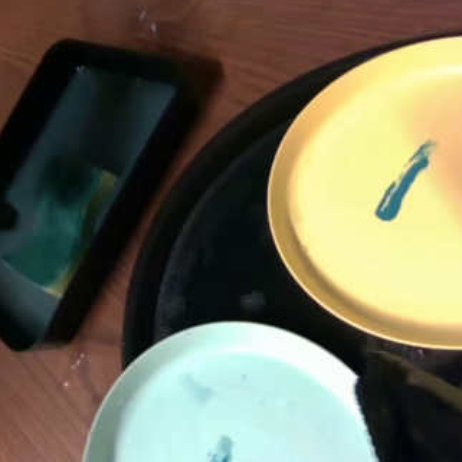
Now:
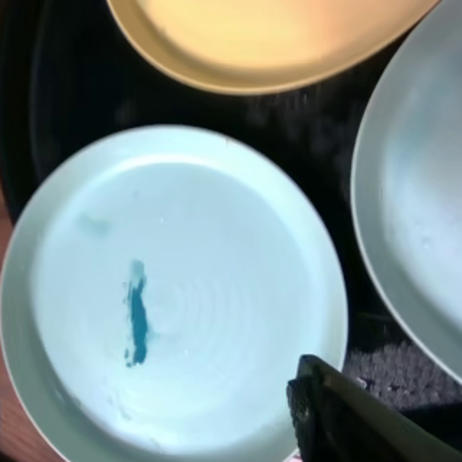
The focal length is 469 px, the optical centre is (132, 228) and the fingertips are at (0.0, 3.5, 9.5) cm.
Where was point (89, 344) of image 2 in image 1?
out of view
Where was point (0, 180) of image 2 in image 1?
[124, 317]
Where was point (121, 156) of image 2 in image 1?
[239, 340]
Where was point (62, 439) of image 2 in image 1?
out of view
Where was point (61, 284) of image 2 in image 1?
[149, 431]
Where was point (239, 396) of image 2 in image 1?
out of view
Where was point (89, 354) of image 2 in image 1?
out of view
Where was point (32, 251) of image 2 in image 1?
[133, 390]
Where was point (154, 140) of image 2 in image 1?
[272, 338]
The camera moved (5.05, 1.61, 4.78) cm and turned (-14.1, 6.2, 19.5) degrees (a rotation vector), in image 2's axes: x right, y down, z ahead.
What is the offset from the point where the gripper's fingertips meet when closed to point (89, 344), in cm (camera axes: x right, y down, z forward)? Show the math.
Same point in image 1: out of view, so can't triangulate
Depth ≈ 27.4 cm
Right of the camera = (x - centre x) · depth / focal length = (89 - 132) · 27.4 / 469 = -2.5 cm
Down from the camera = (y - centre y) · depth / focal length = (344 - 228) · 27.4 / 469 = 6.8 cm
Offset = (right, down, depth) - fingertips = (-2.5, 6.8, 27.4) - (0.0, 3.5, 9.5) = (-2.5, 3.3, 17.9) cm
Between the fingers? no
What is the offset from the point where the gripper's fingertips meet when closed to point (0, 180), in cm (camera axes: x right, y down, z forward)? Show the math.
Same point in image 1: (124, 317)
Lens distortion: small
Without the rotation = (124, 317) rotated by (14.1, -6.2, -19.5) degrees = (85, 209)
Shift in x = 85 - 0 = 85 px
Pixels from centre = 85 - 132 = -47 px
Depth = (focal length · move right - pixels from centre · move ahead) / shift = (469 · 5.05 - (-47) · 4.78) / 85 = (2368.45 - (-224.66)) / 85 = 2593.11 / 85 = 30.5 cm
Right of the camera = (x - centre x) · depth / focal length = (0 - 132) · 30.5 / 469 = -8.6 cm
Down from the camera = (y - centre y) · depth / focal length = (180 - 228) · 30.5 / 469 = -3.1 cm
Offset = (right, down, depth) - fingertips = (-8.6, -3.1, 30.5) - (0.0, 3.5, 9.5) = (-8.6, -6.6, 21.0) cm
Between the fingers? no
